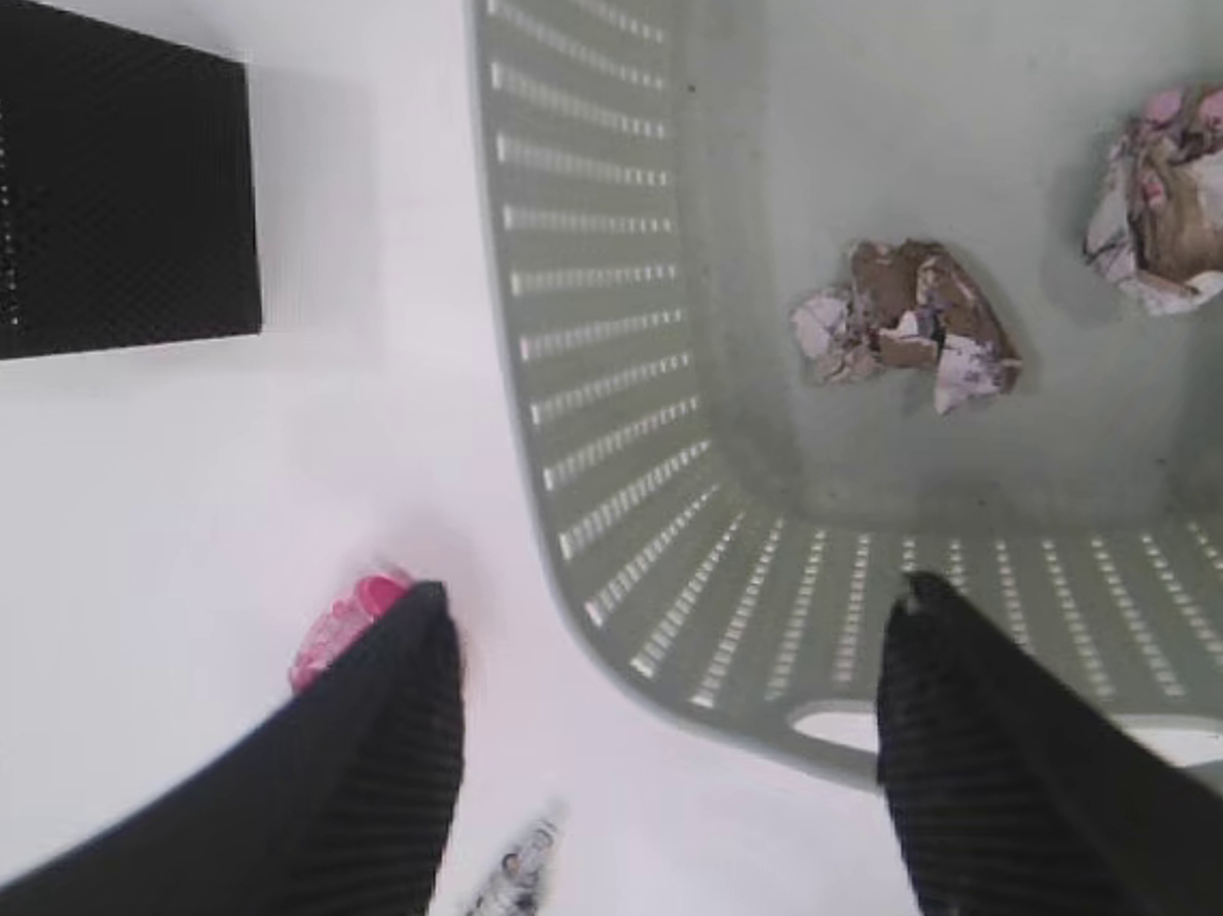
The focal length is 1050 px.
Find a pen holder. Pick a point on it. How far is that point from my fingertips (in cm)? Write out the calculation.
Where the fingertips would meet: at (663, 607), depth ≈ 12.1 cm
Pen holder: at (112, 179), depth ≈ 23.5 cm
Ahead = object depth - fingertip depth = 23.5 - 12.1 = 11.4 cm
Right of the fingertips ≈ -12.3 cm
Down from the fingertips ≈ -7.1 cm
Straight-line distance = √(ahead² + right² + down²) = √(11.4² + (-12.3)² + (-7.1)²) = 18.2 cm
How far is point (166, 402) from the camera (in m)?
0.298
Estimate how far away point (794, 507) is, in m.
0.253
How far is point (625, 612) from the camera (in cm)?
18.6
